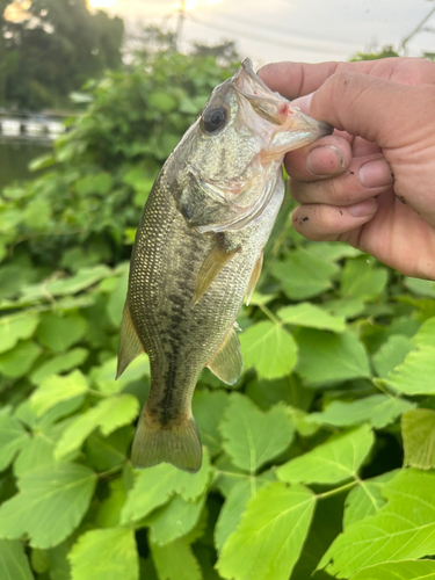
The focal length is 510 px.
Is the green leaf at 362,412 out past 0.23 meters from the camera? yep
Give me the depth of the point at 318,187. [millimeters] 443 millimeters
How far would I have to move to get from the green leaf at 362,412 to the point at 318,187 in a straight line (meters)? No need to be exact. 0.21 meters
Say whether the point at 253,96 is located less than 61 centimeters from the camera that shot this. yep
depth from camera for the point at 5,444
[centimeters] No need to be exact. 64 centimeters
